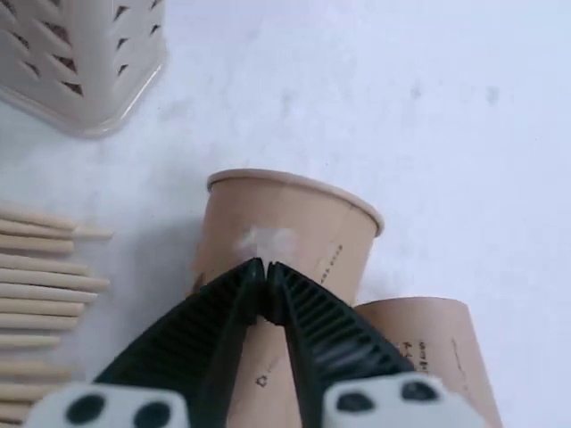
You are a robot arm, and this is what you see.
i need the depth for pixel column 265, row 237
0.137 m.
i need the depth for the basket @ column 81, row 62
0.154 m.
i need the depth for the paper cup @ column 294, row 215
0.139 m.
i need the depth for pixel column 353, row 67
0.262 m.
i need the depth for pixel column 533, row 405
0.217 m.
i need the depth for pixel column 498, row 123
0.285 m.
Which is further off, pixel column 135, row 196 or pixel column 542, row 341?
Pixel column 542, row 341.
